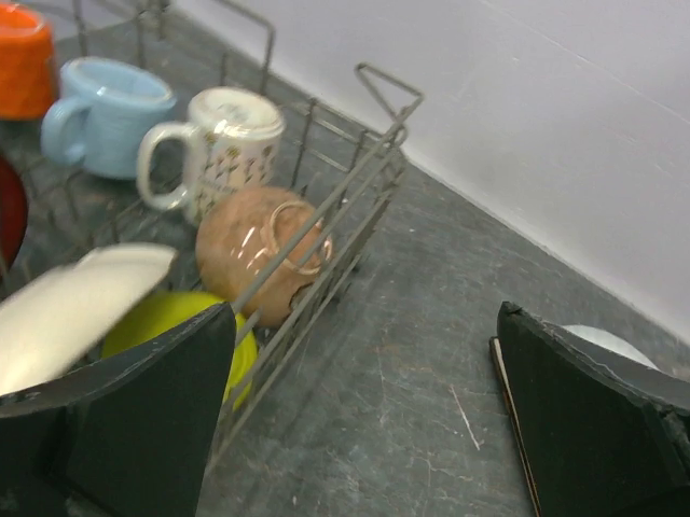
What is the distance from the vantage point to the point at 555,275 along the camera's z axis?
2.104ft

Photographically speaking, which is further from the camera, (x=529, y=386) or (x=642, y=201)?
(x=642, y=201)

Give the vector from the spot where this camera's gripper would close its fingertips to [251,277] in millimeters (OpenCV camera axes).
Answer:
(-80, -2, 227)

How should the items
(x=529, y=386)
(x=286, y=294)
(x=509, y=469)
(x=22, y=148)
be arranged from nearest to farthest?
(x=529, y=386)
(x=286, y=294)
(x=509, y=469)
(x=22, y=148)

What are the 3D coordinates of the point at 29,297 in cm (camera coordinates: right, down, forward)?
(-13.9, 1.7, 21.3)

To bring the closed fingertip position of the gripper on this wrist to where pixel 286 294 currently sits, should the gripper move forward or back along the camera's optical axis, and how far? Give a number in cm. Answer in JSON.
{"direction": "forward", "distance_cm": 24.0}

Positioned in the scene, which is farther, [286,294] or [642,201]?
[642,201]

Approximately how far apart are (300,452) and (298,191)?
0.327m

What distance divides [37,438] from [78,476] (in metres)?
0.013

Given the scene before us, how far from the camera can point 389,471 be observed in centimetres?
42.0

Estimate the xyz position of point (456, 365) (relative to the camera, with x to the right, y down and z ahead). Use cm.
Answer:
(12.4, 11.8, 50.7)

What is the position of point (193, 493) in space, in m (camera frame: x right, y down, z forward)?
(-0.037, 0.058, 0.117)

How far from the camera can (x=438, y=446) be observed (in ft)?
1.461

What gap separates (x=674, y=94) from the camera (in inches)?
19.90

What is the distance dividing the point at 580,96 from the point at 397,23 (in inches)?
10.36

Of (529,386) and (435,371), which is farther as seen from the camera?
(435,371)

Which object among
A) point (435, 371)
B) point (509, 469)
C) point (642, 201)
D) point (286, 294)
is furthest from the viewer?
point (642, 201)

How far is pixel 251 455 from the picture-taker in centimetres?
40.2

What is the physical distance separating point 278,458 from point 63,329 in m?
0.255

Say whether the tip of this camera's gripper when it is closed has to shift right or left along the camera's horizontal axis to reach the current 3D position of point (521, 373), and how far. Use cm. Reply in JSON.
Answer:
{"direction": "right", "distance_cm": 4.2}

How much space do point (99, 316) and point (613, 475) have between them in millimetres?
206

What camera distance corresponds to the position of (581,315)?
1.987ft

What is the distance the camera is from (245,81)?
0.731 metres

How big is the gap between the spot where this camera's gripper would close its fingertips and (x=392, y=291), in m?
0.405

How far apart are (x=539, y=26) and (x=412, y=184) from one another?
0.257 m

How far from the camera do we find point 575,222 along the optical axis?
2.127 feet

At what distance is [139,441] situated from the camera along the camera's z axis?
91 mm
